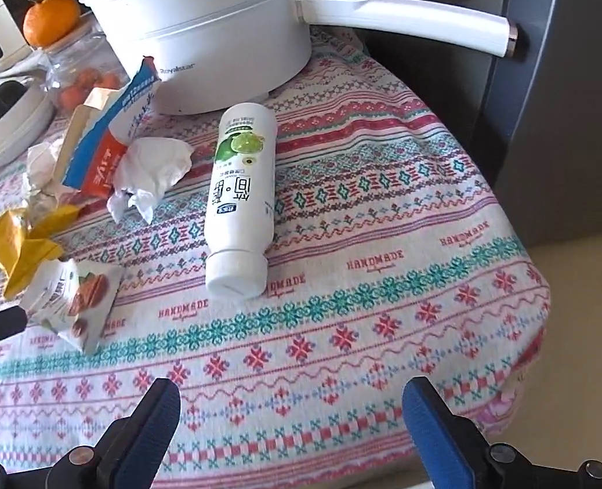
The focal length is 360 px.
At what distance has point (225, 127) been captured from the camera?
0.276 meters

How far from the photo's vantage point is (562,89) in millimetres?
261

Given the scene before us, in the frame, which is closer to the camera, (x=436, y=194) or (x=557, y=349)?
(x=436, y=194)

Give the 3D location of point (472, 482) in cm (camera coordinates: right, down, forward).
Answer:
(3.9, 5.1, 6.0)

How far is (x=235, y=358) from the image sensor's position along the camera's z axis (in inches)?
8.65

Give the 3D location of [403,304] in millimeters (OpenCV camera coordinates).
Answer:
(67, 38, 223)

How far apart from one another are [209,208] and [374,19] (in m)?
0.230

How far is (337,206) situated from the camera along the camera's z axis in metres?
0.273

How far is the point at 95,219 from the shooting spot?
309 millimetres

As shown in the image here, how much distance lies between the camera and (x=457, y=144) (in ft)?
0.963

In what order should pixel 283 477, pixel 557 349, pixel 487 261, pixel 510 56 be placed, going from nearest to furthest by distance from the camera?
pixel 283 477 < pixel 487 261 < pixel 510 56 < pixel 557 349

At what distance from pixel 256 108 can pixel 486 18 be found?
226 millimetres

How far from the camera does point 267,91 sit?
1.150 feet

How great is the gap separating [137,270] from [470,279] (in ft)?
0.823

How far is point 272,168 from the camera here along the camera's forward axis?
0.862 feet

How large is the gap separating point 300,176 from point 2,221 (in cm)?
30.6

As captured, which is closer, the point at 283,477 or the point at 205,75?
the point at 283,477

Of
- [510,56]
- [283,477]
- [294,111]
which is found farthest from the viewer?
[294,111]

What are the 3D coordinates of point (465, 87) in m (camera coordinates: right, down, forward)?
(0.209, -0.208, 0.395)

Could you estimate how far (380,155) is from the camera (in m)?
0.295

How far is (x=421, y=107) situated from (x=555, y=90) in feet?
0.478

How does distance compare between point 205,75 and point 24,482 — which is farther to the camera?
point 205,75

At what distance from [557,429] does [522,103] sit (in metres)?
0.476
